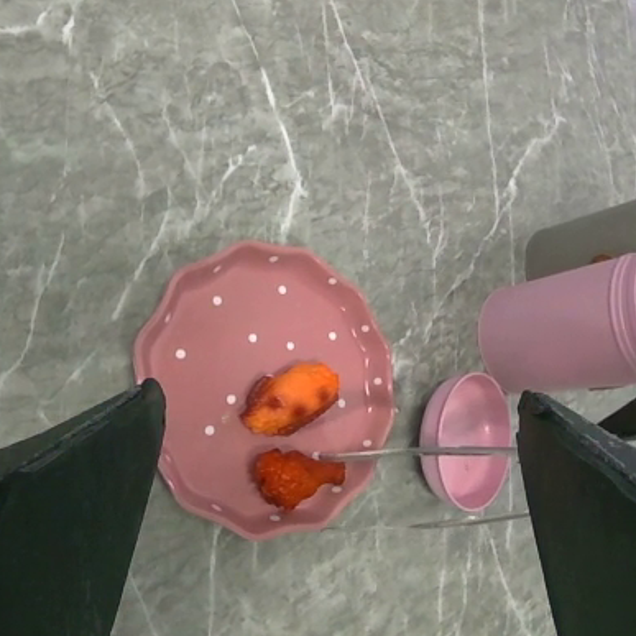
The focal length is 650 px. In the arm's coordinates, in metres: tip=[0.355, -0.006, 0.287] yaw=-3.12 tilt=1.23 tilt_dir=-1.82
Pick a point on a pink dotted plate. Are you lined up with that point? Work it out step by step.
Pink dotted plate: pixel (255, 309)
Where the gripper would land if lowered straight down: (63, 451)
Gap right in the image ≈ 0.109 m
Gap up in the image ≈ 0.102 m
Image right, in the arm's axes = (cos(yaw), sin(yaw)) = (cos(-3.12), sin(-3.12)) = (-1.000, -0.022)
Image up, in the arm's axes = (-sin(yaw), cos(yaw)) = (0.022, -1.000)
Move = gap right × image right + gap up × image up = 0.109 × (-1.000, -0.022) + 0.102 × (0.022, -1.000) = (-0.107, -0.104) m
Goal = tip + move = (0.355, -0.006) + (-0.107, -0.104) = (0.248, -0.110) m
Length of the move = √((-0.107)² + (-0.104)²) = 0.149 m
Lined up (within 0.02 m)? 0.149 ≥ 0.02, so no
